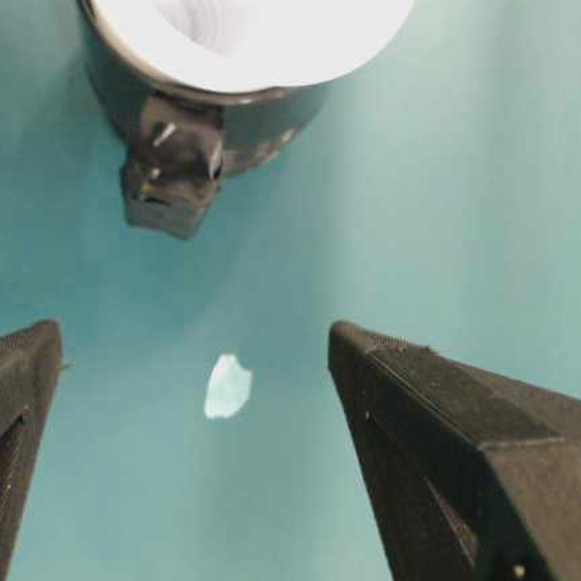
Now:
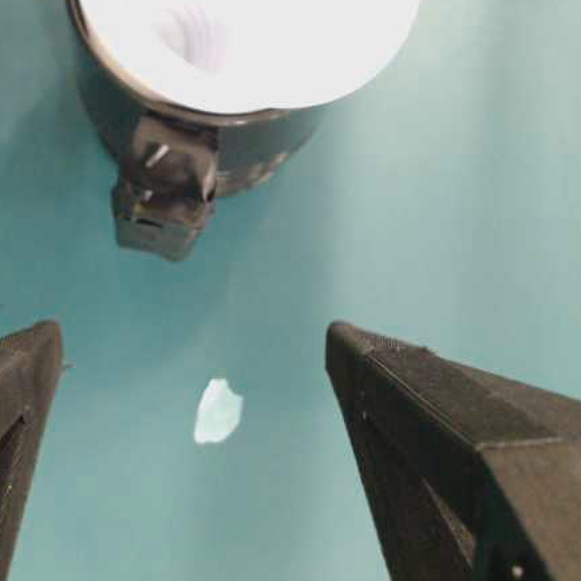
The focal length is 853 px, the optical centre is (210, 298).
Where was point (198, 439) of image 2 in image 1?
[209, 414]
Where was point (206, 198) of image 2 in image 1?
[213, 176]
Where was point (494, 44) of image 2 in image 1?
[499, 22]
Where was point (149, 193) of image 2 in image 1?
[156, 171]
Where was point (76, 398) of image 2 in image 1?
[87, 376]
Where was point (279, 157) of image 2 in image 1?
[285, 135]
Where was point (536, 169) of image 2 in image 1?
[541, 146]
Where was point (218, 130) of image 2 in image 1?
[224, 109]
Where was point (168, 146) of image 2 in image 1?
[174, 125]
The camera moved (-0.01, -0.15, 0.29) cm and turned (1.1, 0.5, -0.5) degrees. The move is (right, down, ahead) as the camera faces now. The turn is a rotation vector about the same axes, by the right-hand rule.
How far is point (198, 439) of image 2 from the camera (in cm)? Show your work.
In image 1: (209, 414)
Lens distortion: small
With the camera's turn undone = (209, 414) rotated by (-1.1, -0.5, 0.5) degrees = (200, 431)
Disparity in y = 431 - 439 = -8 px, too small to triangulate
Depth ≈ 23.4 cm
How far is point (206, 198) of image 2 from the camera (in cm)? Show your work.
In image 1: (213, 176)
Lens distortion: small
With the camera's turn undone = (213, 176) rotated by (-1.1, -0.5, 0.5) degrees = (207, 193)
Disparity in y = 193 - 198 = -5 px, too small to triangulate
Depth ≈ 17.1 cm
